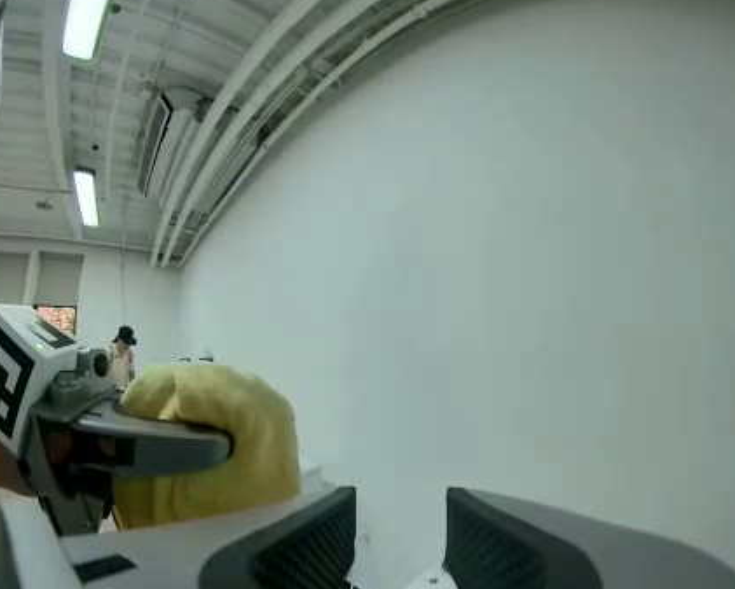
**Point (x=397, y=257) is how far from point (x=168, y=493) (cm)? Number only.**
86.0

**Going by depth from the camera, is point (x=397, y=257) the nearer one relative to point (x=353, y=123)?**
yes

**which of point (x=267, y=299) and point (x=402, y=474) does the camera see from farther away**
point (x=267, y=299)

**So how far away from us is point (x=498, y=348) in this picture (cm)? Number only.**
61.9

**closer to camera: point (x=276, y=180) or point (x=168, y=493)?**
point (x=168, y=493)

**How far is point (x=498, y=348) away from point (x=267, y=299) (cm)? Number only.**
130.9

